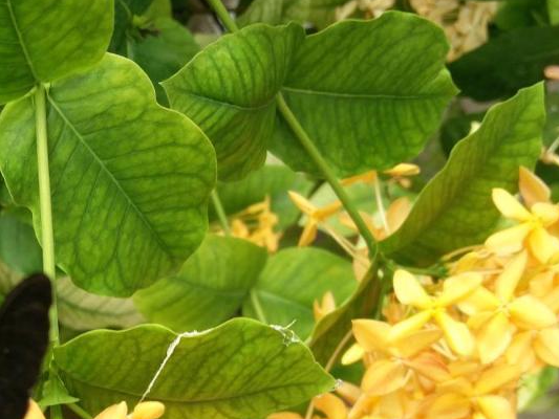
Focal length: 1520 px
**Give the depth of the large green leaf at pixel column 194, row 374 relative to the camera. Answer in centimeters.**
27.8 centimetres.

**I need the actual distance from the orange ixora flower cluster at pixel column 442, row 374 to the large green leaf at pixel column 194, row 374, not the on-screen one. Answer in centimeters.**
6.6 centimetres.

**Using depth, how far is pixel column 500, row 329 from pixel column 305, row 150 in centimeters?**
6.1 centimetres.

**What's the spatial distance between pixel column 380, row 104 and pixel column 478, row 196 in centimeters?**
3.0 centimetres.

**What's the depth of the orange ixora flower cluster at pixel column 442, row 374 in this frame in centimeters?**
31.6 centimetres.

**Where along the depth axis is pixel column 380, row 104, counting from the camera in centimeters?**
32.8 centimetres.

